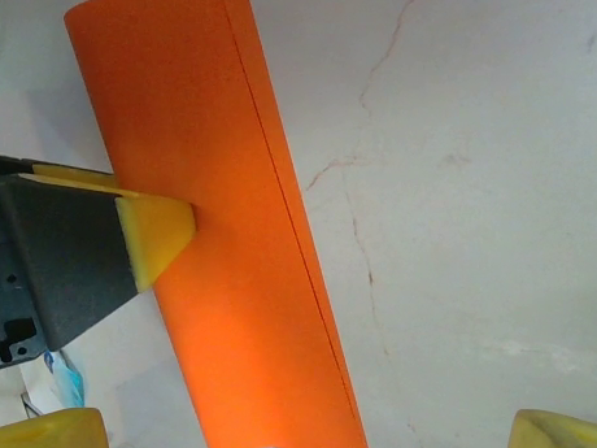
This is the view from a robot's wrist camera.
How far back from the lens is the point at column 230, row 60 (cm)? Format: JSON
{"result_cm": 17}

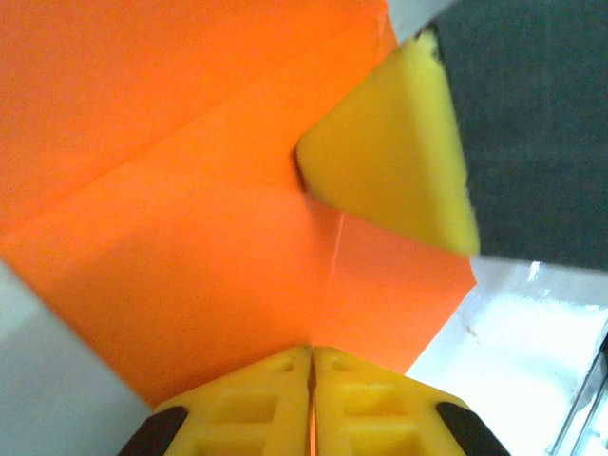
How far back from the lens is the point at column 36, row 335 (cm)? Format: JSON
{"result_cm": 6}

